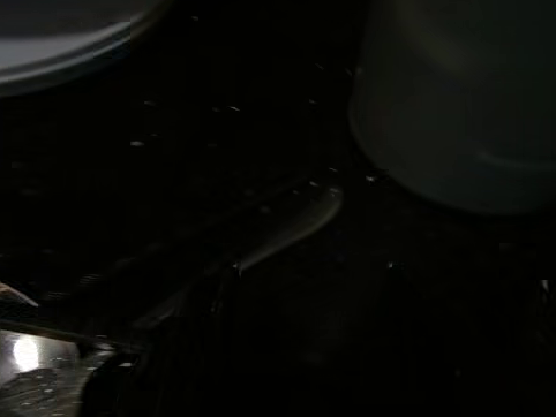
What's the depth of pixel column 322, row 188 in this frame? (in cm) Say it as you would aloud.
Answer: twenty centimetres
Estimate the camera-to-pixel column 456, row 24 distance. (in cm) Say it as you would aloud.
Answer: fifteen centimetres
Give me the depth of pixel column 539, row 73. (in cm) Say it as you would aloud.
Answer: fifteen centimetres
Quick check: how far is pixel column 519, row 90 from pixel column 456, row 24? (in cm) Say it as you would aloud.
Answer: three centimetres
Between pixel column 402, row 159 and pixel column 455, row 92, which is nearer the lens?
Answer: pixel column 455, row 92
